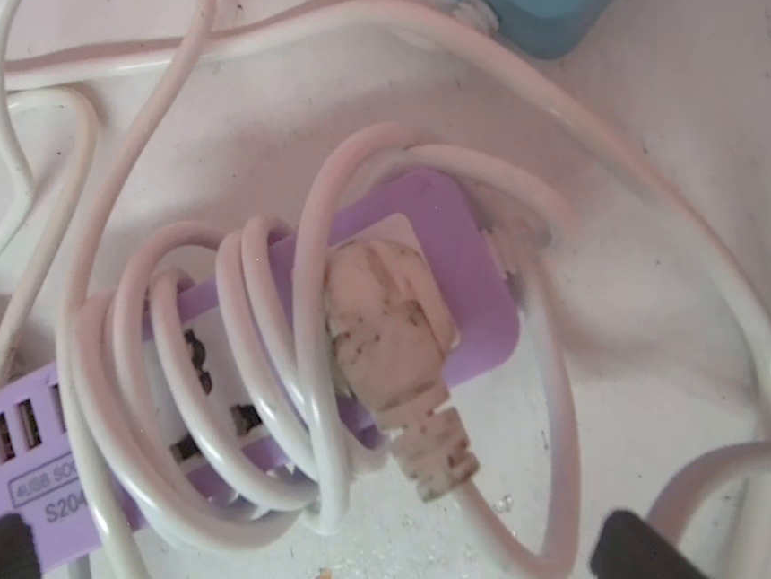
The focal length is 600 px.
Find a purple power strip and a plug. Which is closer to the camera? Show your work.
Purple power strip: at (21, 477), depth ≈ 17.4 cm
Plug: at (385, 311), depth ≈ 12.5 cm
Compare the depths: 12.5 < 17.4
Closer: plug
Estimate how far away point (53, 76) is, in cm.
25.4
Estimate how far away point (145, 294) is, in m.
0.16
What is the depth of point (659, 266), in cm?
17.2
